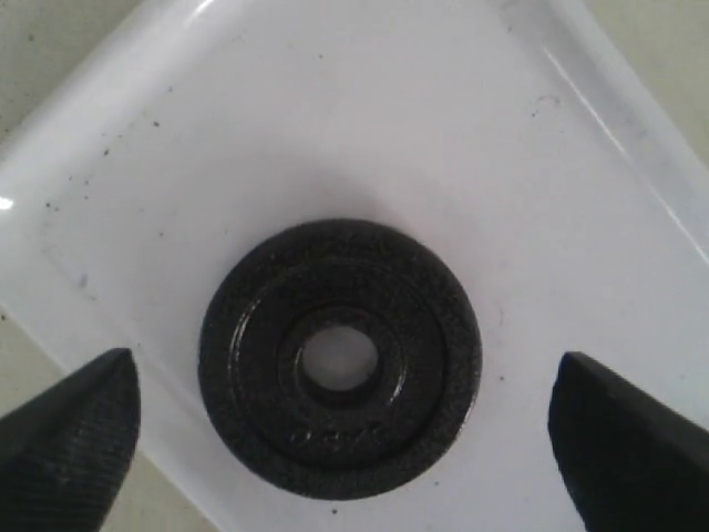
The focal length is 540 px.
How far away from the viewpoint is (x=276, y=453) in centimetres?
18.4

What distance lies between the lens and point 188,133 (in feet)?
0.593

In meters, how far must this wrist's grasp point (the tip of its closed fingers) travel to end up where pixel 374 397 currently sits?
0.064

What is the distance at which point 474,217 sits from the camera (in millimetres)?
184

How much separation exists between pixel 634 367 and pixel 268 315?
0.127 meters

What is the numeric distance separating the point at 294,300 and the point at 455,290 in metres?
0.052

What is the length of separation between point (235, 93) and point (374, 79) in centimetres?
4.6

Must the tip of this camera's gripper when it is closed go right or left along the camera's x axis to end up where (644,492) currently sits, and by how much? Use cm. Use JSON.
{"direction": "right", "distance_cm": 4.6}

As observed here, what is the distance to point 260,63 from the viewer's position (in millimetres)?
177

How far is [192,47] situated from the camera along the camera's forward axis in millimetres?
175

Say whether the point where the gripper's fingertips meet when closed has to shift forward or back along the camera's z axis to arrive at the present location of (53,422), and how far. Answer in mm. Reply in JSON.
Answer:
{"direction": "back", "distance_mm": 33}

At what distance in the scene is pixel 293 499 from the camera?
0.199 meters

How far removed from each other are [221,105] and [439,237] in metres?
0.084

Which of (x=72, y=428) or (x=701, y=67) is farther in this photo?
(x=701, y=67)

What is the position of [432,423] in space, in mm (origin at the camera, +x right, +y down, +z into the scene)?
(26, 60, 182)

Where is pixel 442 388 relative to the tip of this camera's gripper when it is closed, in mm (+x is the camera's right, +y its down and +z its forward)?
(30, 16, 61)

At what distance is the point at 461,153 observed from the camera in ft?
0.594

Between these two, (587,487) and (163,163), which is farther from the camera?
(163,163)

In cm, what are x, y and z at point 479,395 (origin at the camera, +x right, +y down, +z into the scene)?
(4.4, 5.3, 19.3)

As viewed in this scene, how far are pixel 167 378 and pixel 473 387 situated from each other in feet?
0.346

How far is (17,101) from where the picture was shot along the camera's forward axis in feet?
0.594

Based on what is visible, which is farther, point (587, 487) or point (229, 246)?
point (229, 246)

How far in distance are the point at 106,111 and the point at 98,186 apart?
0.083 ft

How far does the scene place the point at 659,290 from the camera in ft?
0.614

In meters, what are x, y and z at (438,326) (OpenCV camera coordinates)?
(0.028, 0.027, 0.178)
